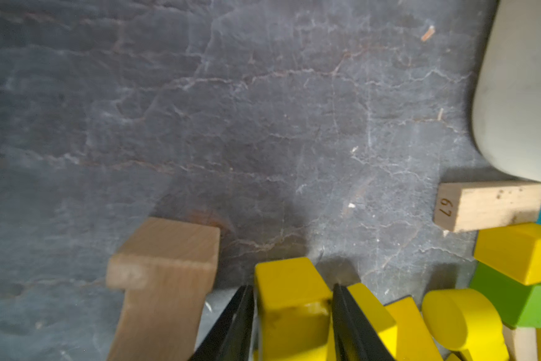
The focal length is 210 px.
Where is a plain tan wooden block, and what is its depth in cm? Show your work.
Position in the image: (475, 206)
Opposite edges: (489, 182), (490, 227)
Apparent size = √((490 - 489)² + (227 - 182)²) = 45 px
Physical size ≈ 2.6 cm
Distance from the camera = focal length · physical size / apparent size = 210 · 2.6 / 45 = 12.1 cm
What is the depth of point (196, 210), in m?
0.088
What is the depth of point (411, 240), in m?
0.128
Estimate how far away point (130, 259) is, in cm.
6.0
